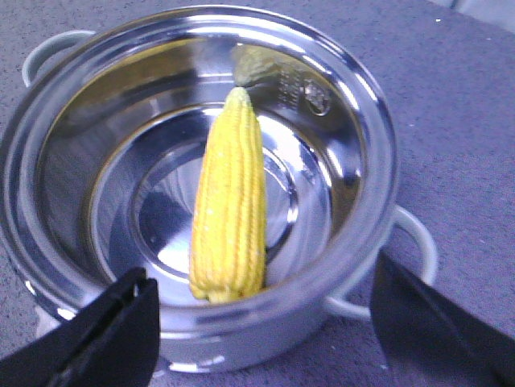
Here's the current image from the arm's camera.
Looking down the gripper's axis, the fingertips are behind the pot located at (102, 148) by 19.6 centimeters.
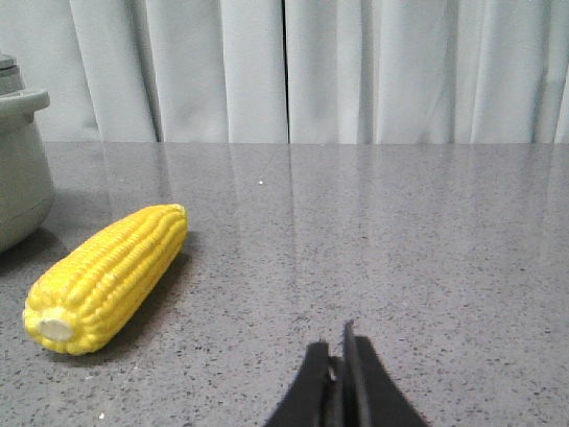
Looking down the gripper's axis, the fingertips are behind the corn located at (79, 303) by 13.8 centimeters.
